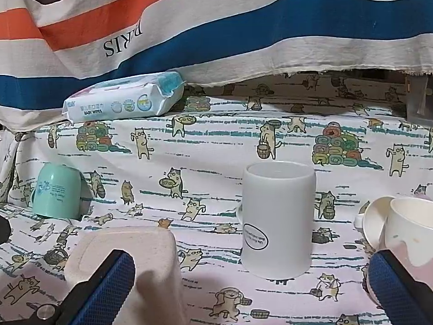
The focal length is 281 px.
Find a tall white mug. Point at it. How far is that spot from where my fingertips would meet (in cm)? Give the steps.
Where the fingertips would meet: pixel (254, 247), depth ≈ 12.9 cm
Tall white mug: pixel (278, 223), depth ≈ 26.6 cm
Forward = object depth - fingertip depth = 26.6 - 12.9 = 13.7 cm
Right of the fingertips ≈ 2.3 cm
Down from the fingertips ≈ 1.5 cm
Total distance = √(forward² + right² + down²) = √(13.7² + 2.3² + 1.5²) = 14.0 cm
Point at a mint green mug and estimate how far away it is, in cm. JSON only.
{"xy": [59, 194], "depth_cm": 38.1}
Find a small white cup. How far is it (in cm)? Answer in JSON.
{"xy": [374, 223], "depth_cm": 36.8}
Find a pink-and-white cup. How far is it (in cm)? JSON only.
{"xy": [424, 251], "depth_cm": 18.5}
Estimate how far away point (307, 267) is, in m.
0.291
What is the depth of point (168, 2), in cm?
40.6
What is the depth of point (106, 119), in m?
0.420
